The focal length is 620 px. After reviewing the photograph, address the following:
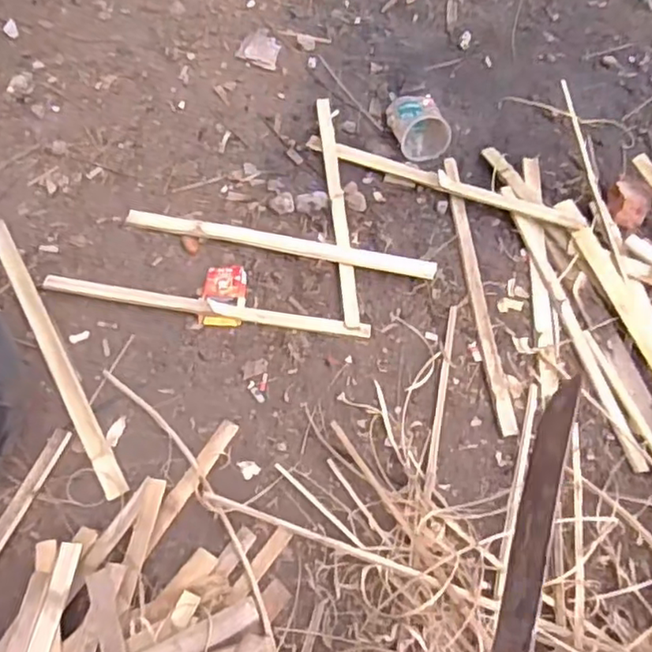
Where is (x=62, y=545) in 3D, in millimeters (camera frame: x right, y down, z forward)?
(-311, 259, 736)

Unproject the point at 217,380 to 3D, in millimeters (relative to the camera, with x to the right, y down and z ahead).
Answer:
(-160, 80, 918)

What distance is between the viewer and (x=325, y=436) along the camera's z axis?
86.6 cm

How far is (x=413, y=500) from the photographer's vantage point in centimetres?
79.8

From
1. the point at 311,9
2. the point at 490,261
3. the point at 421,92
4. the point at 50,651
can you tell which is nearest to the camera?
the point at 50,651

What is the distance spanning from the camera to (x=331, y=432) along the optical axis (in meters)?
0.862

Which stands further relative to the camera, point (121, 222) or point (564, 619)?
point (121, 222)

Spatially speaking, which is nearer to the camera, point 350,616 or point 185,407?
point 350,616

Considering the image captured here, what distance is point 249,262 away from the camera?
3.375ft

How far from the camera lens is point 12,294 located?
39.07 inches

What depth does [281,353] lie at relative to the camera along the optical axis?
935mm

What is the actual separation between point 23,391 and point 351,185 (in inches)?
24.71

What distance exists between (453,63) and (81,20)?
843mm

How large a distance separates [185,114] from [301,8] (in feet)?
1.378

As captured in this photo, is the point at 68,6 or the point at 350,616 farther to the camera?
the point at 68,6

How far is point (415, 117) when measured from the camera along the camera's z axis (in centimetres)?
116.2

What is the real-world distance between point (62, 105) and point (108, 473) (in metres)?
0.781

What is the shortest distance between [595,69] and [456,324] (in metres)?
0.730

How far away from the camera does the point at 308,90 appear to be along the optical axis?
49.81 inches

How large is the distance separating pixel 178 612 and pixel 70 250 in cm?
61.7

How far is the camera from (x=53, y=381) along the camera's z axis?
913 millimetres

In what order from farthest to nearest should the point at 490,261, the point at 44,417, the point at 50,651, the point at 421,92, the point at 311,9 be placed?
1. the point at 311,9
2. the point at 421,92
3. the point at 490,261
4. the point at 44,417
5. the point at 50,651

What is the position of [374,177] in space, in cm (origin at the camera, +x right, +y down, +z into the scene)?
(8.8, -26.9, 112.7)
